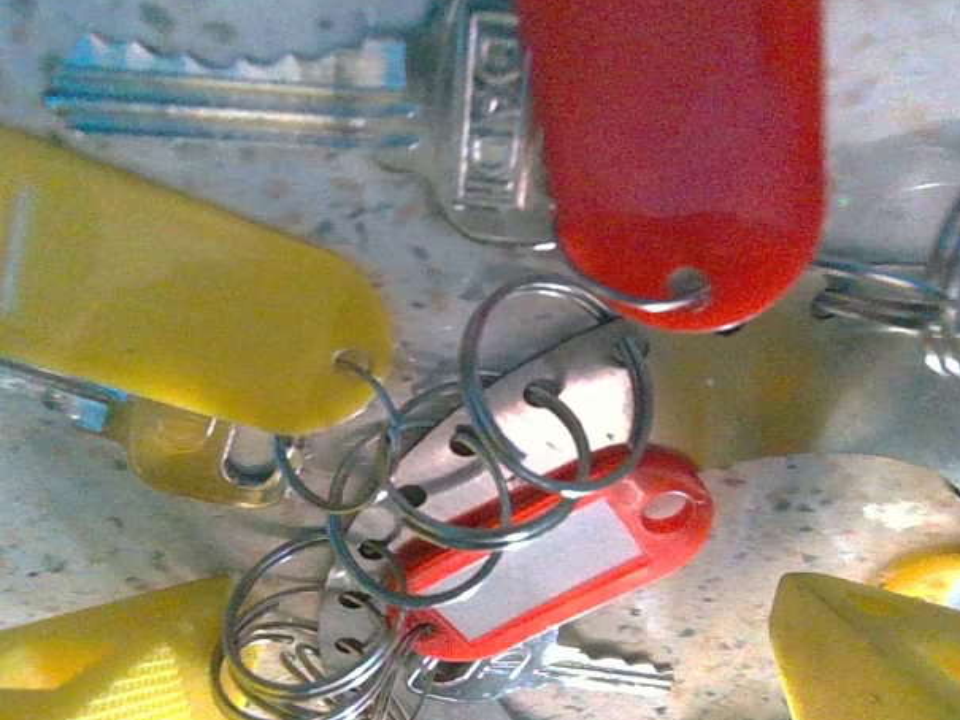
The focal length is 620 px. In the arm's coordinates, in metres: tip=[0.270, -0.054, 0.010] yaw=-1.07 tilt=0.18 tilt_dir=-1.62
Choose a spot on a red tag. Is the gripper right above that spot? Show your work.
Red tag: at (562, 557)
Spot straight below the gripper: (516, 601)
Gap right in the image ≈ 0.006 m
Gap up in the image ≈ 0.013 m
Image right, in the arm's axes = (cos(yaw), sin(yaw)) = (cos(-1.07), sin(-1.07)) = (0.480, -0.877)
Image up, in the arm's axes = (-sin(yaw), cos(yaw)) = (0.877, 0.480)
Move = gap right · image right + gap up · image up = 0.006 · (0.480, -0.877) + 0.013 · (0.877, 0.480) = (0.014, 0.001) m
New position = tip + move = (0.270, -0.054) + (0.014, 0.001) = (0.284, -0.053) m
Length of the move = √(0.014² + 0.001²) = 0.014 m
Lined up (within 0.02 m)? 0.014 < 0.02, so yes
